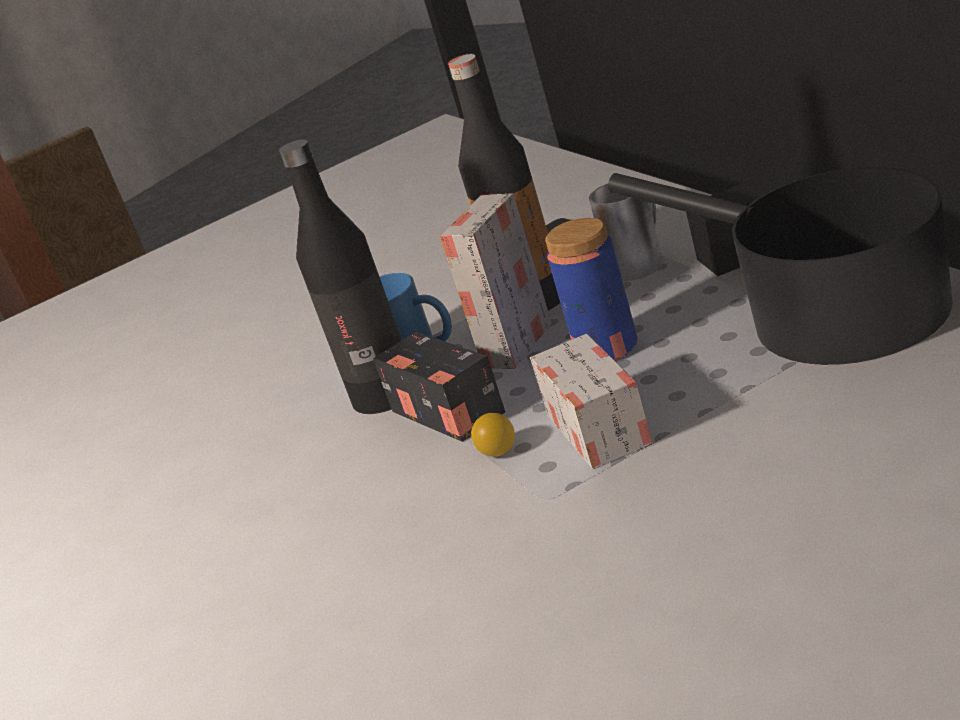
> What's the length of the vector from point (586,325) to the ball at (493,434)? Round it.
Best guess: 0.2 m.
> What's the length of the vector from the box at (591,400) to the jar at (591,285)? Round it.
Best guess: 0.2 m.
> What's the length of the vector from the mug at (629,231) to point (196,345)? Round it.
Best guess: 0.6 m.
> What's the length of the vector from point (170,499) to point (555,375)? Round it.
Best guess: 0.4 m.
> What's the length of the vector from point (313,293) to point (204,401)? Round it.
Best guess: 0.3 m.
